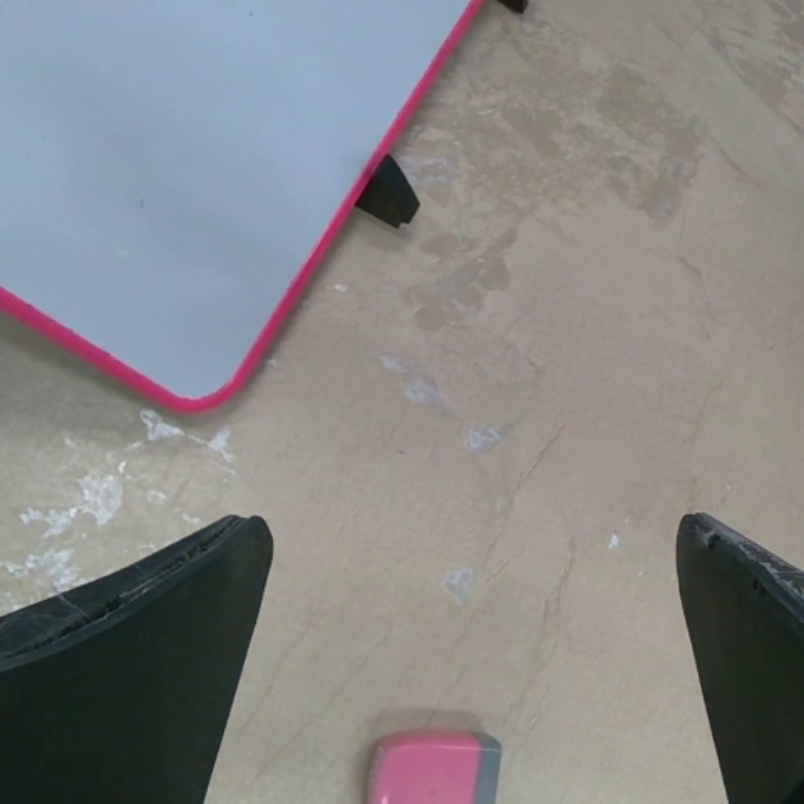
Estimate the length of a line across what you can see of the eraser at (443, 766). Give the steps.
Actual size ≈ 5.5 cm
Edge pixels: (371, 766), (499, 766)
Size in pixels = 499 − 371 = 128 px
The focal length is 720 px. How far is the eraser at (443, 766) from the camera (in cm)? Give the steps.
Distance = focal length × actual size ÷ size in pixels = 720 × 5.5 ÷ 128 = 30.9 cm
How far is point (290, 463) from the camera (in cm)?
31.5
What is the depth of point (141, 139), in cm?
23.5
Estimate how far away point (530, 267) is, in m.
0.374
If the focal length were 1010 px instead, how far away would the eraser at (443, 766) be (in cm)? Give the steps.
Distance = focal length × actual size ÷ size in pixels = 1010 × 5.5 ÷ 128 = 43.4 cm
